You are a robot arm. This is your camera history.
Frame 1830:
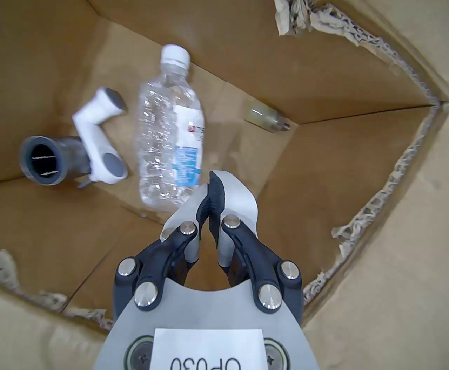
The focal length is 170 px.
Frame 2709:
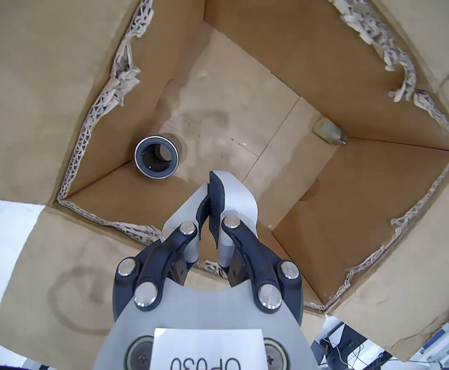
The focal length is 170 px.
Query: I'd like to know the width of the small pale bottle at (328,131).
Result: 2.8 cm
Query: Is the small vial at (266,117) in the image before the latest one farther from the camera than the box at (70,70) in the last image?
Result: yes
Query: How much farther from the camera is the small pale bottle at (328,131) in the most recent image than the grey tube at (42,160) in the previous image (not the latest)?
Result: 8.2 cm
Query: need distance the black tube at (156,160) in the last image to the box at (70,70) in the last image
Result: 14.3 cm
